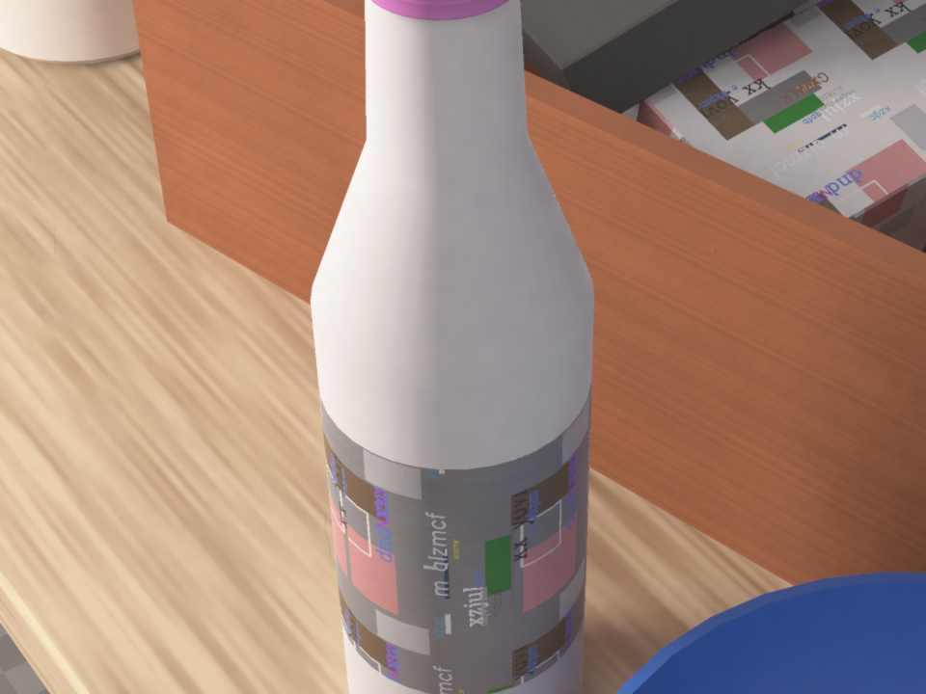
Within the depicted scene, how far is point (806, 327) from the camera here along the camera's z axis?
1.521 ft

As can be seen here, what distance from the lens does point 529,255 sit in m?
0.38

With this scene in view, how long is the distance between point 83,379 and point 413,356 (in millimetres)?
238

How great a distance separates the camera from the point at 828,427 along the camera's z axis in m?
0.48

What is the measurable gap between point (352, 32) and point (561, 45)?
2.30 inches

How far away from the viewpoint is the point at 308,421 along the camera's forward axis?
1.882 ft

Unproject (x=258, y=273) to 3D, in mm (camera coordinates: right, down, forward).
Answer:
(-67, -24, 626)

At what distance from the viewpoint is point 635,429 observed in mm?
532

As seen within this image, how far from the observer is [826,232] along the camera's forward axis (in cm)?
44.4

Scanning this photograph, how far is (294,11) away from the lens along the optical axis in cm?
53.8

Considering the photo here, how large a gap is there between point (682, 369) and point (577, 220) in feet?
0.16

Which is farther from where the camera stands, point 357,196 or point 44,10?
point 44,10

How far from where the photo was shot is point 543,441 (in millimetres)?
399

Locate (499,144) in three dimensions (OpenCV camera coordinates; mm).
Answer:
(7, -39, 362)

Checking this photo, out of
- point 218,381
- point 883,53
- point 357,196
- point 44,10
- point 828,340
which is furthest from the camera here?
point 44,10

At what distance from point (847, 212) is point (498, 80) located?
0.19m

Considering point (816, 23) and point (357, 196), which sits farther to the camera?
point (816, 23)

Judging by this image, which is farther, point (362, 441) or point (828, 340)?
point (828, 340)

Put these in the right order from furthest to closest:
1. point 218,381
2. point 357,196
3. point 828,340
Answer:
1. point 218,381
2. point 828,340
3. point 357,196

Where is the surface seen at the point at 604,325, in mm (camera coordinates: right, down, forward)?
(38, -6, 517)

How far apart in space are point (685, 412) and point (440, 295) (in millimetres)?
157

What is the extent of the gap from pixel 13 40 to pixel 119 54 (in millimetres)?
40

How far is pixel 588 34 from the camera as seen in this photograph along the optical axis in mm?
527
